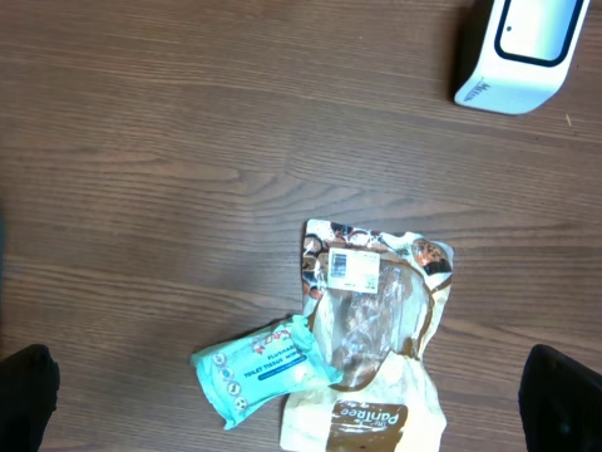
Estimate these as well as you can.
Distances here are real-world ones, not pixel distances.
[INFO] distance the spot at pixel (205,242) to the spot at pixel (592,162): 44.0 cm.
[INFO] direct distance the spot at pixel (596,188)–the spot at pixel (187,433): 51.1 cm.
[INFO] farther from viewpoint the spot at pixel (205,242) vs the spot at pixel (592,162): The spot at pixel (592,162).
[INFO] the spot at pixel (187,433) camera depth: 38.5 cm.
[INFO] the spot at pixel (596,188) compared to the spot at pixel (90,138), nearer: The spot at pixel (90,138).
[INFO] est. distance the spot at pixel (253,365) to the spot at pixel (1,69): 39.3 cm.
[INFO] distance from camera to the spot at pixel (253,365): 37.2 cm.
